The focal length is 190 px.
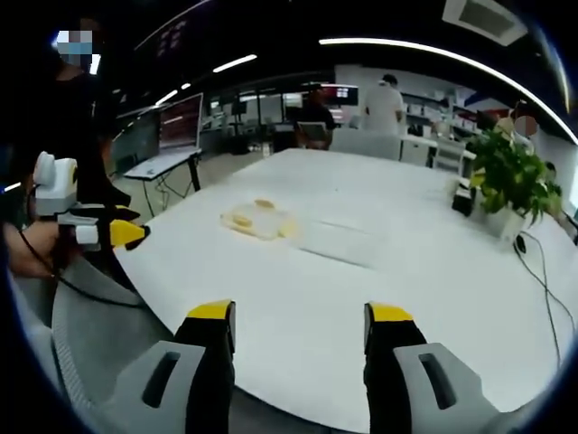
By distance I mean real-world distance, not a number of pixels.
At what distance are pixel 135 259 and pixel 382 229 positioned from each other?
60.6cm

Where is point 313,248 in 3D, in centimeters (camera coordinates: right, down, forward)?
(3.5, 5.6, 37.7)

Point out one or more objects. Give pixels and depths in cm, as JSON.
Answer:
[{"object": "latched lid", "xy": [259, 221], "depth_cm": 45.0}]

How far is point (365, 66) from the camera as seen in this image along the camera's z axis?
12.967 feet

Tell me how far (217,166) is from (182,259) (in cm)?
406.9

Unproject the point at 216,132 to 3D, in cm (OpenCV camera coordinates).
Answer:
(-221.8, -242.7, 458.4)

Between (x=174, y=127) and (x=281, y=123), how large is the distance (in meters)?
4.544

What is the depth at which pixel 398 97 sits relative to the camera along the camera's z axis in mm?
1843

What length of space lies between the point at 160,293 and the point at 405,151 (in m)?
3.136

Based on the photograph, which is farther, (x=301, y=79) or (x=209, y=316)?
(x=301, y=79)

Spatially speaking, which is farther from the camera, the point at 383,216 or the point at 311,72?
the point at 311,72

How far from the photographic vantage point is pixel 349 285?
29.2 cm

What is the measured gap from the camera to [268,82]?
449.1 cm

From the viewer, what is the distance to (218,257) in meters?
0.358

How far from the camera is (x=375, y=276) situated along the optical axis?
30.3 centimetres

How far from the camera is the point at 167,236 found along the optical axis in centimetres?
42.2

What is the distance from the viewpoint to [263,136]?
484.8 centimetres

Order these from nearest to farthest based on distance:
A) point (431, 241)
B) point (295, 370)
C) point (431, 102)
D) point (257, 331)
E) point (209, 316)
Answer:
point (209, 316)
point (295, 370)
point (257, 331)
point (431, 241)
point (431, 102)
